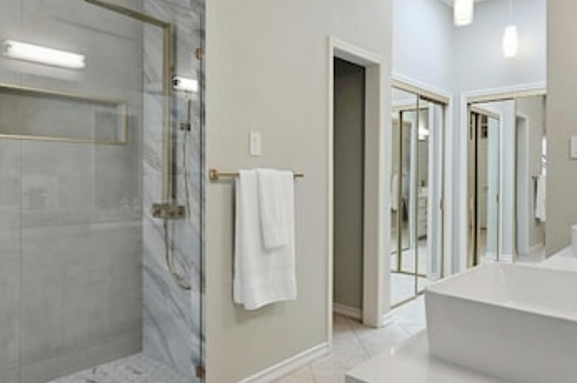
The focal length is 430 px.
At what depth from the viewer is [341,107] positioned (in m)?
3.47

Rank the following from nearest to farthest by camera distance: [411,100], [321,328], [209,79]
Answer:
[209,79], [321,328], [411,100]

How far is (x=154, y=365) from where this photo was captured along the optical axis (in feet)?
7.77

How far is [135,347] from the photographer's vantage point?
237 cm

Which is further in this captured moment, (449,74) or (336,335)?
(449,74)

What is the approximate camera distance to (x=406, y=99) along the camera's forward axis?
3942 mm

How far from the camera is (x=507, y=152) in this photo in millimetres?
4447

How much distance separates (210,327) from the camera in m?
2.08

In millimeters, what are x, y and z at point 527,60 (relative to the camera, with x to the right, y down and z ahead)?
(2032, -1148, 3924)

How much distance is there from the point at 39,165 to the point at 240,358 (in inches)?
55.4

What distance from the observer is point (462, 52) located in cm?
433

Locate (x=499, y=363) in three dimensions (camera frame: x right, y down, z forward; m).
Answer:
(0.39, 0.33, 0.88)

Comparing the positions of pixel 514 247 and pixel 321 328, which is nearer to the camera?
pixel 321 328

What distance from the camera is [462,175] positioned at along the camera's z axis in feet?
14.1

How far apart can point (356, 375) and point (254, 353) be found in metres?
1.57

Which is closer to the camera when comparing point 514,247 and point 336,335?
point 336,335

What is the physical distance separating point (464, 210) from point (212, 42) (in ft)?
10.4

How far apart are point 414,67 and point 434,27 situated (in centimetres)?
59

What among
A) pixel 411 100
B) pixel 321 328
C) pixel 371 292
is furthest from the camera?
pixel 411 100

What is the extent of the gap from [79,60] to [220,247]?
3.81 ft

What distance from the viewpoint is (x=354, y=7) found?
294 cm

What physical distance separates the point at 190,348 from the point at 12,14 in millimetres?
1799

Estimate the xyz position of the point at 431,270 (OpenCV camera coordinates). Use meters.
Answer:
(1.32, 0.74, 4.30)
